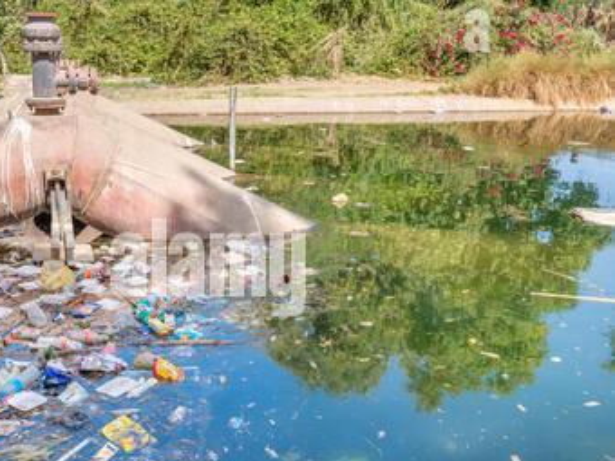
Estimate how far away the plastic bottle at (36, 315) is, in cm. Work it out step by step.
Edge pixels: (28, 302), (41, 326)
Physical size: about 17.6 cm
Apparent size = sqrt((41 - 28)^2 + (326 - 302)^2) = 27 px
Focal length: about 730 px
Depth = focal length * physical size / apparent size = 730 * 17.6 / 27 = 475.9 cm
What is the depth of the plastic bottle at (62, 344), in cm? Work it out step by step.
Edge pixels: (36, 340), (83, 345)
Physical size: about 27.3 cm
Apparent size = sqrt((83 - 36)^2 + (345 - 340)^2) = 47 px
Depth = focal length * physical size / apparent size = 730 * 27.3 / 47 = 424.0 cm
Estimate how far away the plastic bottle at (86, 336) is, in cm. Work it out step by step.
Edge pixels: (68, 331), (106, 342)
Physical size: about 23.2 cm
Apparent size = sqrt((106 - 68)^2 + (342 - 331)^2) = 40 px
Depth = focal length * physical size / apparent size = 730 * 23.2 / 40 = 423.4 cm
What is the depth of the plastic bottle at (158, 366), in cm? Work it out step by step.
Edge pixels: (136, 355), (182, 380)
Physical size: about 27.8 cm
Apparent size = sqrt((182 - 136)^2 + (380 - 355)^2) = 52 px
Depth = focal length * physical size / apparent size = 730 * 27.8 / 52 = 390.3 cm
